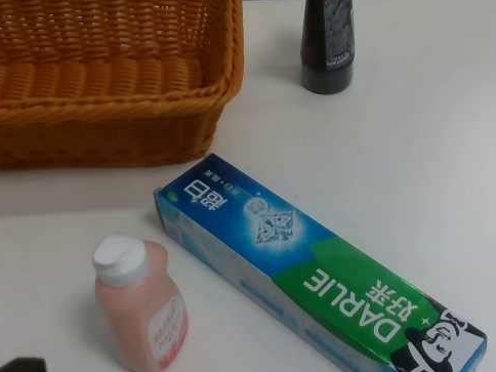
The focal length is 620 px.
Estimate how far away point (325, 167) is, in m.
0.500
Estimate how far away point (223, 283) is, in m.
0.436
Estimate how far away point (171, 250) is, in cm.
45.4
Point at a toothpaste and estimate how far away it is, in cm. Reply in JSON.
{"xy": [319, 280], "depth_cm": 38.7}
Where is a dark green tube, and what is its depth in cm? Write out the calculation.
Position in the image: (329, 44)
Edge pixels: (301, 46), (354, 46)
Size in the image = 354 - 301 = 53 px
Physical size ≈ 4.5 cm
Depth = focal length × physical size / size in the image = 620 × 4.5 / 53 = 52.6 cm
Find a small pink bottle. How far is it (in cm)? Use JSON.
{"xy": [137, 305], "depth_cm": 33.7}
